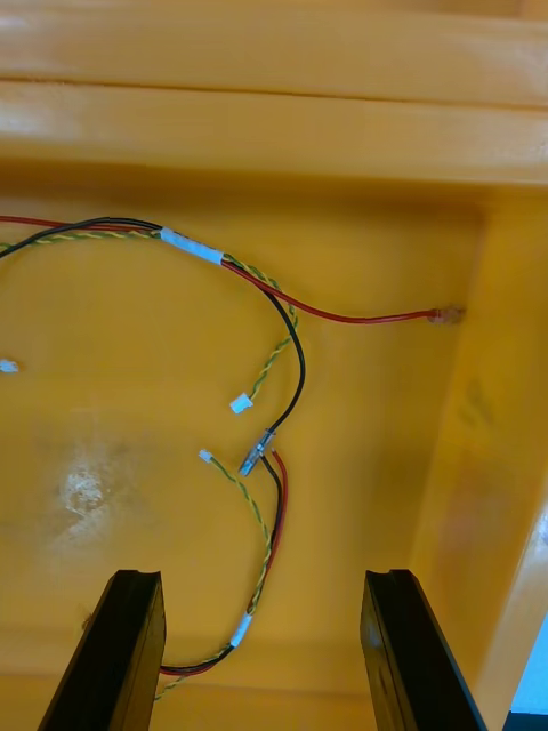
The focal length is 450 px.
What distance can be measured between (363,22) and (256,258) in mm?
87

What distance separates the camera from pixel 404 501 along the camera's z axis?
206mm

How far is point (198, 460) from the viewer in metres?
0.200

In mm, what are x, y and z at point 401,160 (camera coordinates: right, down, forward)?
(29, -44, 96)

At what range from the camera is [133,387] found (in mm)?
187

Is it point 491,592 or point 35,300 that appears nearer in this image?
point 491,592

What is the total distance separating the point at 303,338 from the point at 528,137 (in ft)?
0.331

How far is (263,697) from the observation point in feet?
0.834

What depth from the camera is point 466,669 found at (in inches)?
6.49

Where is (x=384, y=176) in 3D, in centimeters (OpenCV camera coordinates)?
(2.6, -4.1, 9.8)

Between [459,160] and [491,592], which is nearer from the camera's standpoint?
[459,160]

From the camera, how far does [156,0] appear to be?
8.8 cm

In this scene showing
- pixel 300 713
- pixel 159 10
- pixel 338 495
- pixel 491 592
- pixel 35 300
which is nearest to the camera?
pixel 159 10

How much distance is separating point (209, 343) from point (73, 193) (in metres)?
0.073

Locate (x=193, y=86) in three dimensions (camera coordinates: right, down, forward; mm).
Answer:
(-15, -58, 93)

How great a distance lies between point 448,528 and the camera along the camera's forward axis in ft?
0.600

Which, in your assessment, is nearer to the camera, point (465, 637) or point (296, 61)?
point (296, 61)

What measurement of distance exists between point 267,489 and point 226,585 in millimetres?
63

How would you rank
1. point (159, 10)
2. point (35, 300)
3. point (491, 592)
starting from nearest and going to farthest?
point (159, 10), point (491, 592), point (35, 300)

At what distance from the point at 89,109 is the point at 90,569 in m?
0.210

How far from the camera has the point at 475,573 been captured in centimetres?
16.1

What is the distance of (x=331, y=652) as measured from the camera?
0.244m

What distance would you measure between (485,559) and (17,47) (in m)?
0.194
